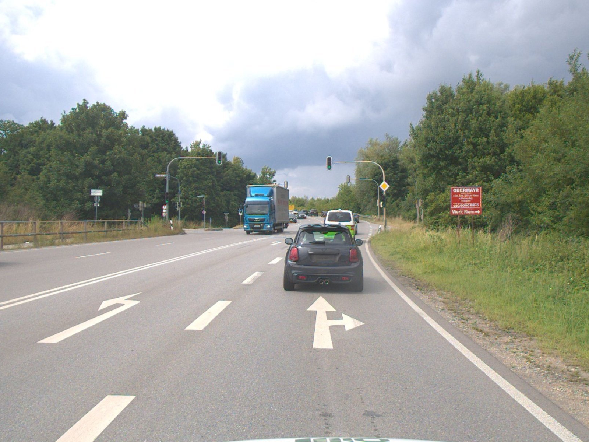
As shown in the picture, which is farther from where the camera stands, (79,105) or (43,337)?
(79,105)

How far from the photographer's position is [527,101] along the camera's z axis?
43270 millimetres

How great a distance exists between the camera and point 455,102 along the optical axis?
41.3m

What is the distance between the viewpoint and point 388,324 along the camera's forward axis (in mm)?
8853

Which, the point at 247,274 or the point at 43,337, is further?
the point at 247,274

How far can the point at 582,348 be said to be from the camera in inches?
276

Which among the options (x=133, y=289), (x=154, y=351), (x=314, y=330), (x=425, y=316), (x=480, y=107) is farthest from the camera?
(x=480, y=107)

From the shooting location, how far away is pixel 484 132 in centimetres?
3955

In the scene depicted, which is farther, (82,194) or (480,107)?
(82,194)

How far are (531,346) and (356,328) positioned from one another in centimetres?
234

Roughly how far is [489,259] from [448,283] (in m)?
3.28

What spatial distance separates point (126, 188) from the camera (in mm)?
48957

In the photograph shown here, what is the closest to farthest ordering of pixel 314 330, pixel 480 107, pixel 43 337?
pixel 43 337 → pixel 314 330 → pixel 480 107

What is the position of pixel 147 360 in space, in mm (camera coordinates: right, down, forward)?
(-1605, 1447, 6551)

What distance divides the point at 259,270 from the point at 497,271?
6748mm

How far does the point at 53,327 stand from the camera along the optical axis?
8.39 m

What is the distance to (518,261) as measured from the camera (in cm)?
1445

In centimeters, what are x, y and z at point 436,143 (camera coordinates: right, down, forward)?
(979, -510, 4079)

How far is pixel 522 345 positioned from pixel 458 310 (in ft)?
9.40

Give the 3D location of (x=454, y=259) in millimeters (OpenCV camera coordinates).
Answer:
(5130, 1183, 18877)

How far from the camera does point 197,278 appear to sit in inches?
591

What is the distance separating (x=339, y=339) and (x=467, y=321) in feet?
8.65

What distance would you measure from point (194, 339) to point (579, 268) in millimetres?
7738
